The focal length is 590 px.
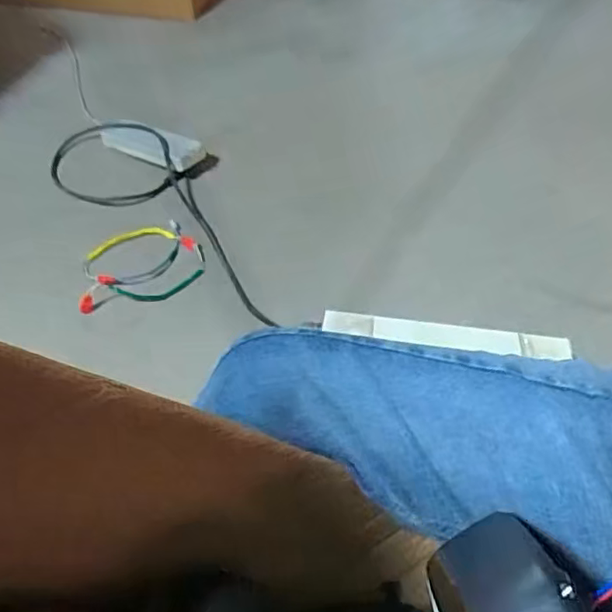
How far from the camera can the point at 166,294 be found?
0.90 metres

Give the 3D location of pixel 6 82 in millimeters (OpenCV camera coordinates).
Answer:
(-618, -461, 1225)

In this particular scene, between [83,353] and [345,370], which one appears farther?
[83,353]

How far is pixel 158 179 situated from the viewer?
106.0cm

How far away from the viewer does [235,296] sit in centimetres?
94.0

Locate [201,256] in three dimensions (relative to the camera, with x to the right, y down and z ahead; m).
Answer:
(-0.168, -0.079, 0.954)

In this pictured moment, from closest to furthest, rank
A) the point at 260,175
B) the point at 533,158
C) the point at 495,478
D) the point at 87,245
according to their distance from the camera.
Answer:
the point at 495,478, the point at 87,245, the point at 260,175, the point at 533,158

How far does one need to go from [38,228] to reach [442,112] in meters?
1.02

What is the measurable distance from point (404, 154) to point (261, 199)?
423 mm

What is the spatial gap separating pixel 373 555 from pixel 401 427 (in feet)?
0.46

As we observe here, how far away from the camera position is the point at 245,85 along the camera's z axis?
4.374 feet

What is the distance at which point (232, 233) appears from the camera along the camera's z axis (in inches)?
50.70

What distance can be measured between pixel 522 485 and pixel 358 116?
48.59 inches

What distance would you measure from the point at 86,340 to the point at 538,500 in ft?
2.32

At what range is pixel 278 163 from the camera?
1.43 meters

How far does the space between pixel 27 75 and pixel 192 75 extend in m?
0.34

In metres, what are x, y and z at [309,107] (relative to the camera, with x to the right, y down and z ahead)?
(0.008, -0.466, 1.395)

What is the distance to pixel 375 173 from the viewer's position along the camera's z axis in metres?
1.49

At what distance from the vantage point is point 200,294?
36.36 inches

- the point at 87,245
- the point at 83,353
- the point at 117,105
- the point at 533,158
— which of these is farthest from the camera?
the point at 533,158

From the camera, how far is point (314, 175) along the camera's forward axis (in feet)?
4.88

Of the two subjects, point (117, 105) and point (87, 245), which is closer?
point (87, 245)

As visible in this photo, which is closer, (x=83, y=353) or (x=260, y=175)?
(x=83, y=353)
